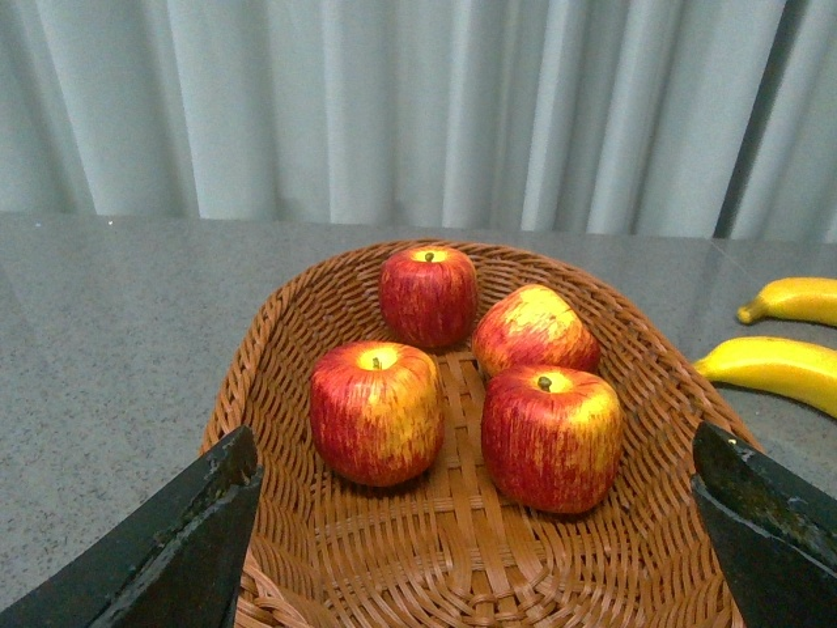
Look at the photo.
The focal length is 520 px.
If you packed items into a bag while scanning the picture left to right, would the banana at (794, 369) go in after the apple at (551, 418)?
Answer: Yes
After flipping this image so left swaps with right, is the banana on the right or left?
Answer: Left
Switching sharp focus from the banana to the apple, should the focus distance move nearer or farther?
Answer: Nearer
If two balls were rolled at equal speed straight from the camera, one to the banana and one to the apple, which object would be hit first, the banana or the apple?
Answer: The apple
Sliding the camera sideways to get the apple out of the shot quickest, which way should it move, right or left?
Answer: Left
